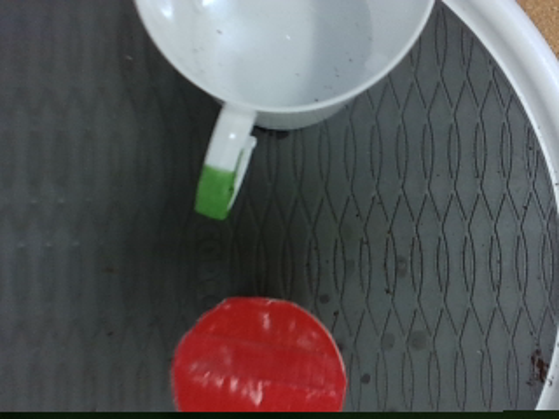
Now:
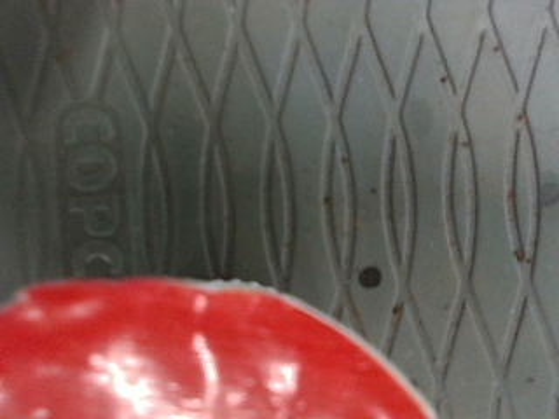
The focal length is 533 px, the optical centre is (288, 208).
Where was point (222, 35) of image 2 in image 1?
[265, 195]
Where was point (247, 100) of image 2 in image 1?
[274, 222]
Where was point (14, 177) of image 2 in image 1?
[176, 252]
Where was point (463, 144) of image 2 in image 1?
[365, 243]
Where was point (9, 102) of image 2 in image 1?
[175, 220]
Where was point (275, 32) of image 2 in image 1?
[287, 194]
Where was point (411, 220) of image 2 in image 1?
[342, 275]
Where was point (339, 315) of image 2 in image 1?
[311, 314]
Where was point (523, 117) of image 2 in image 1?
[390, 233]
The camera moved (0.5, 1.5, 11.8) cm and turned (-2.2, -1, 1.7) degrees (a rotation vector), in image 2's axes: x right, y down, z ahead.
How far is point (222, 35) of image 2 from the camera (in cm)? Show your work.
Match in image 1: (265, 195)
Lens distortion: small
Corrected for the turn = (265, 195) rotated by (2.2, 1, -1.7) degrees = (274, 175)
Parallax in y = 175 - 35 = 140 px
Pixels from centre = 175 - 208 = -33 px
Depth = (focal length * move down - pixels from centre * move ahead) / parallax = (533 * 1.5 - (-33) * 11.8) / 140 = (799.5 - (-389.4)) / 140 = 1188.9 / 140 = 8.5 cm
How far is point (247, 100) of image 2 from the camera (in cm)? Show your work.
Match in image 1: (274, 222)
Lens distortion: small
Corrected for the turn = (274, 222) rotated by (2.2, 1, -1.7) degrees = (283, 202)
Parallax in y = 202 - 100 = 102 px
Pixels from centre = 202 - 208 = -6 px
Depth = (focal length * move down - pixels from centre * move ahead) / parallax = (533 * 1.5 - (-6) * 11.8) / 102 = (799.5 - (-70.8)) / 102 = 870.3 / 102 = 8.5 cm
